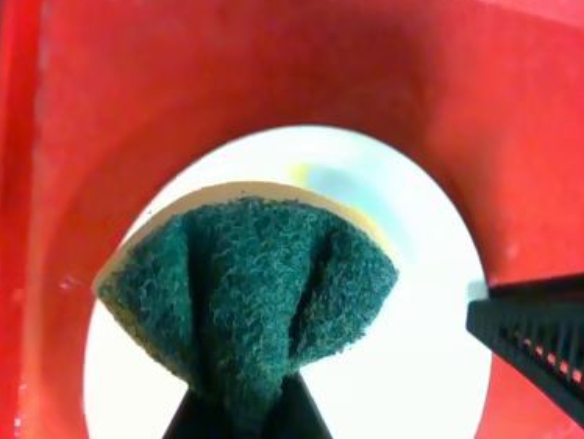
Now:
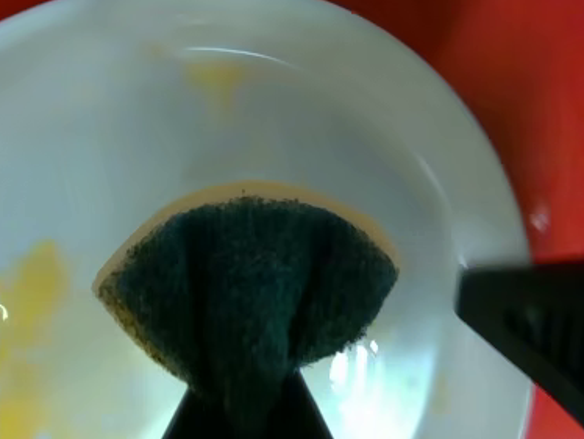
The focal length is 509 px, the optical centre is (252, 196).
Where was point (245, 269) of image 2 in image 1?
moved
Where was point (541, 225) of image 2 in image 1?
[513, 256]
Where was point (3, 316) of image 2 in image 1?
hidden
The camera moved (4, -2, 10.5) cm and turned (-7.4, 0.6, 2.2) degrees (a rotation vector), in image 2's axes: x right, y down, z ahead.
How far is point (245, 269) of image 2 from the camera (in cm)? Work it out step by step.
Same point in image 1: it moved, so can't triangulate
Estimated depth ≈ 8.6 cm
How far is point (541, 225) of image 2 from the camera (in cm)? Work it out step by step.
Same point in image 1: (513, 256)
Lens distortion: small
Without the rotation = (513, 256) rotated by (7.4, -0.6, -2.2) degrees = (506, 180)
Disparity in y = 180 − 225 = -45 px
Pixels from centre = 180 − 196 = -16 px
Depth = (focal length × move down − pixels from centre × move ahead) / disparity = (509 × (-2) − (-16) × 10.5) / (-45) = (-1018 − (-168)) / (-45) = -850 / (-45) = 18.9 cm
